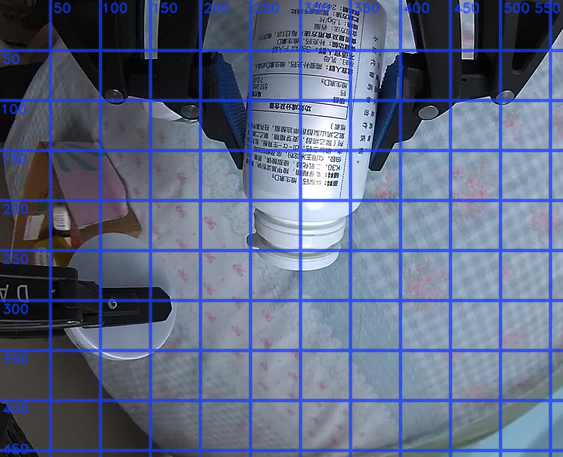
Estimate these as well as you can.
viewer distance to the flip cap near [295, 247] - 106 mm
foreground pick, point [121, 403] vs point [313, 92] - point [313, 92]
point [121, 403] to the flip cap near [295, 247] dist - 671 mm
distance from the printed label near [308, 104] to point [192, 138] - 245 mm
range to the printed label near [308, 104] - 74 mm
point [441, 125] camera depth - 210 mm
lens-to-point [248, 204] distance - 283 mm
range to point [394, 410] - 285 mm
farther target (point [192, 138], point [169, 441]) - point [169, 441]
